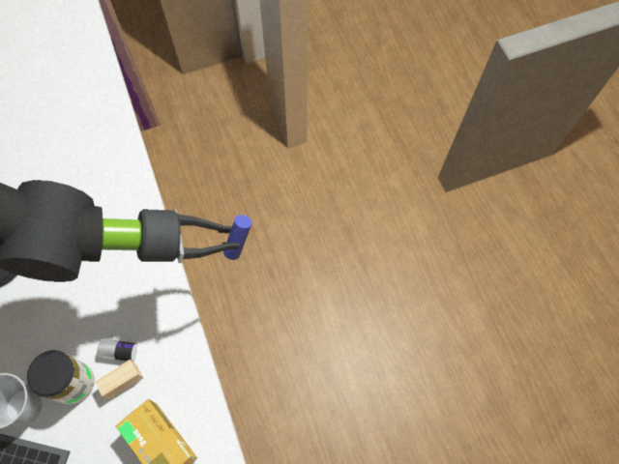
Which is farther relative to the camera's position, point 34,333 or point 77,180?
point 77,180

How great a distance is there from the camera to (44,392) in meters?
0.955

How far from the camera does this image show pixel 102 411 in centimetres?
105.1

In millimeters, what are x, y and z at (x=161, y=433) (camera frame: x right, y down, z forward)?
(-237, 322, 976)

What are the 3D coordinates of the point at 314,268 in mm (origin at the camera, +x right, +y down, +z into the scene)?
(19, 126, 2126)

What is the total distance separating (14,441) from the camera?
1.019 meters

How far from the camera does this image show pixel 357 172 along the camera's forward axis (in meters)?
2.268

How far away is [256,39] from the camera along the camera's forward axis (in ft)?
7.673

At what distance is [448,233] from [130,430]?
57.72 inches

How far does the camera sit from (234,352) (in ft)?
6.611

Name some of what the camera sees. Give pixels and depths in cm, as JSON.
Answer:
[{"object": "cup", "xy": [15, 402], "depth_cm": 105.2}, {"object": "battery", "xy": [116, 350], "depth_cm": 105.8}]

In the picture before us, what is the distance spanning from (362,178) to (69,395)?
57.89 inches

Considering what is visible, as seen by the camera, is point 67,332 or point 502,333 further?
point 502,333

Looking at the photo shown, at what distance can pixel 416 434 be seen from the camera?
1.920 meters

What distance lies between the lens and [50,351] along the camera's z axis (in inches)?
38.65

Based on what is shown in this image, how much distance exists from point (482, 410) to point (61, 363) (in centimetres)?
140.5

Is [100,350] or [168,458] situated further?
[100,350]

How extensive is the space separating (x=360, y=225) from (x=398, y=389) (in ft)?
1.910
